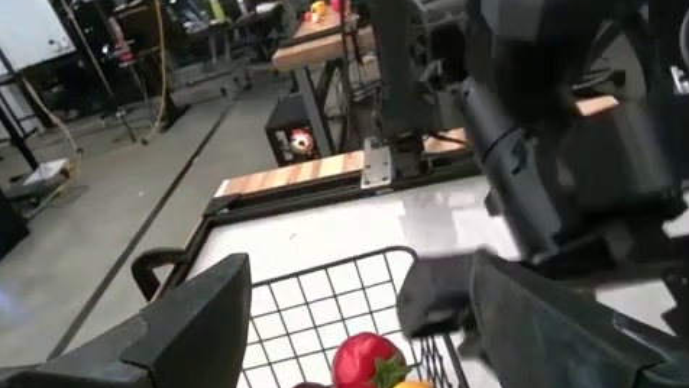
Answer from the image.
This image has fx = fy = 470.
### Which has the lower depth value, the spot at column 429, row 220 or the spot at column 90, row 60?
The spot at column 429, row 220

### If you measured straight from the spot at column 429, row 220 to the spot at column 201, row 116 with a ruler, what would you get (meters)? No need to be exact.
4.0 meters

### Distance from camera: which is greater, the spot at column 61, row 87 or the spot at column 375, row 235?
The spot at column 61, row 87

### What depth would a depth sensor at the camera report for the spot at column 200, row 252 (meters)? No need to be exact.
0.8 meters

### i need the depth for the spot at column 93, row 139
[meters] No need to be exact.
4.6 meters

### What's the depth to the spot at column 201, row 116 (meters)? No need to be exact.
4.3 meters

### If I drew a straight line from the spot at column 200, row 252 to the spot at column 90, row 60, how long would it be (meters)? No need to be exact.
3.9 meters

